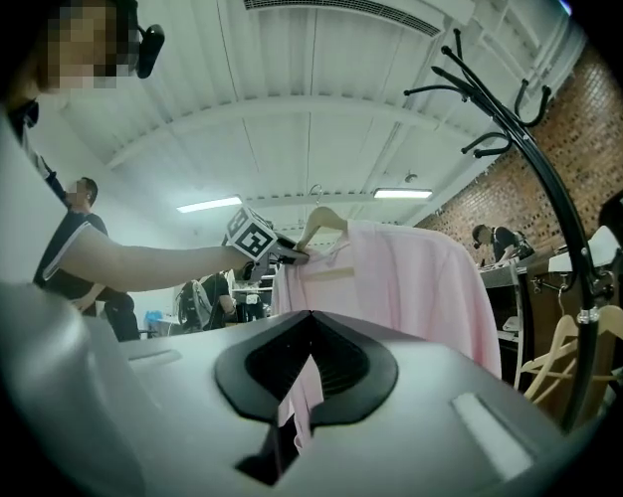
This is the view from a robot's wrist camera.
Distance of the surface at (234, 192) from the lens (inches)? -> 94.6in.
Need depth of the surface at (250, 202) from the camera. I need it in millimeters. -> 2668mm.
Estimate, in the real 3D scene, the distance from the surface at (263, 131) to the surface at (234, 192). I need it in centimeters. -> 132.2cm.
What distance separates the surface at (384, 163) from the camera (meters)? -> 2.030m.
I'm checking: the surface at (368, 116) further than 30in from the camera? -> Yes.
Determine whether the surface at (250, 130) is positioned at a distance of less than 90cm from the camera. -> No.
